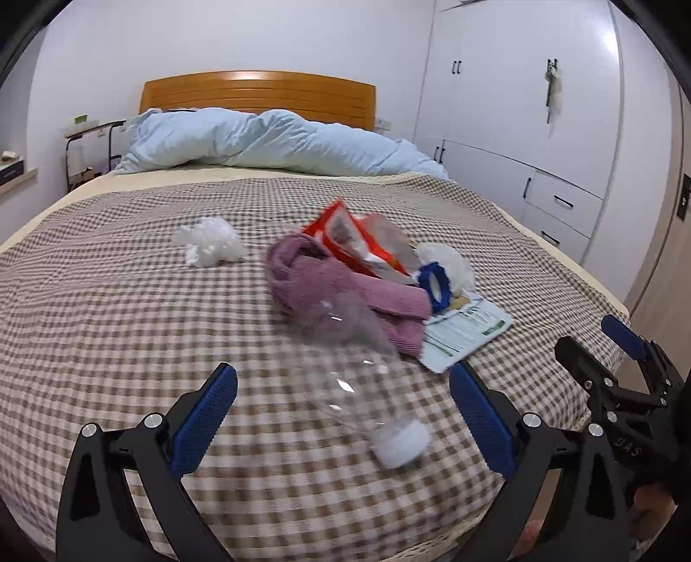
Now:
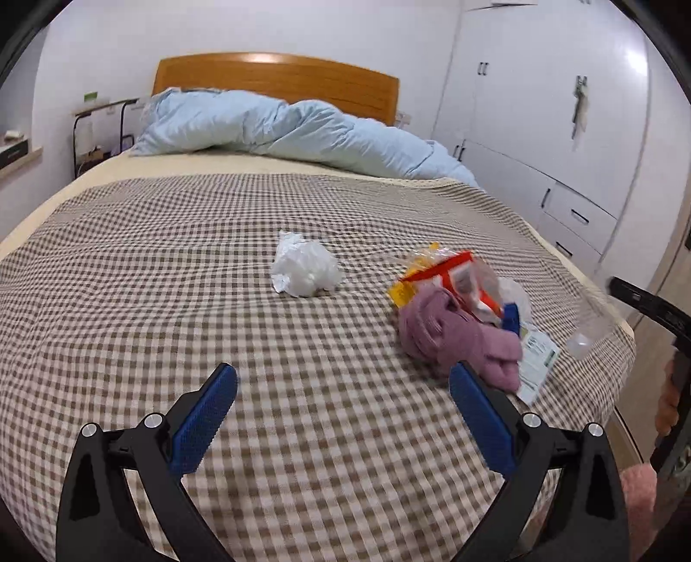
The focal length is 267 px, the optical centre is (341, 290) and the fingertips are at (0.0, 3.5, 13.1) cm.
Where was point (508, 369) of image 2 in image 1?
[404, 327]
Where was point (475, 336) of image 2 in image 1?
[339, 283]
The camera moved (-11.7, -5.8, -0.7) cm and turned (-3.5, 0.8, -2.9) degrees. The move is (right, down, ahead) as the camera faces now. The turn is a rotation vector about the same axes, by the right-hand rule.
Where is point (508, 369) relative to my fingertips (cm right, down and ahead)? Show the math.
Same point in image 1: (404, 327)
Lens distortion: too large to triangulate
Depth ≈ 21.5 cm
Right of the camera ≈ 16.3 cm
Down from the camera ≈ 7.7 cm
From the fingertips = (right, down, depth) - fingertips = (16.3, 7.7, 21.5) - (0.0, 3.5, 13.1) = (16.3, 4.2, 8.4) cm
Would closing now pinch that exact spot? no
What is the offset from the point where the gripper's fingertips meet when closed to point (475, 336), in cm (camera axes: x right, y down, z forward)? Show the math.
Same point in image 1: (339, 283)
Lens distortion: too large to triangulate
Depth ≈ 20.1 cm
Right of the camera ≈ 11.2 cm
Down from the camera ≈ 3.8 cm
From the fingertips = (right, down, depth) - fingertips = (11.2, 3.8, 20.1) - (0.0, 3.5, 13.1) = (11.2, 0.3, 7.0) cm
Would closing now pinch that exact spot? no
